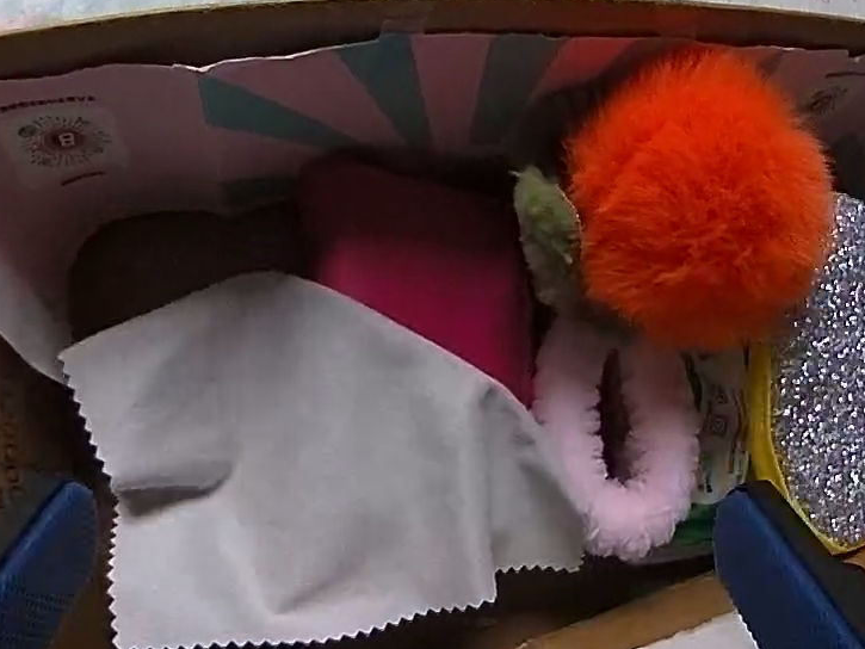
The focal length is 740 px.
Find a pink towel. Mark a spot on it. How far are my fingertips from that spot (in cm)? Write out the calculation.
Where the fingertips would meet: pixel (410, 467), depth ≈ 13.1 cm
Pink towel: pixel (424, 252), depth ≈ 19.2 cm
Ahead = object depth − fingertip depth = 19.2 − 13.1 = 6.1 cm
Right of the fingertips ≈ 0.4 cm
Down from the fingertips ≈ -4.1 cm
Straight-line distance = √(ahead² + right² + down²) = √(6.1² + 0.4² + (-4.1)²) = 7.4 cm
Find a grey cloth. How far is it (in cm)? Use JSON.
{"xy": [319, 473], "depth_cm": 17.0}
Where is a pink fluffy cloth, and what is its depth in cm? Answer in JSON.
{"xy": [636, 511], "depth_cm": 17.7}
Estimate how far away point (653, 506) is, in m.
0.18
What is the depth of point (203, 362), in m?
0.18
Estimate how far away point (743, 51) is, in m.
0.17
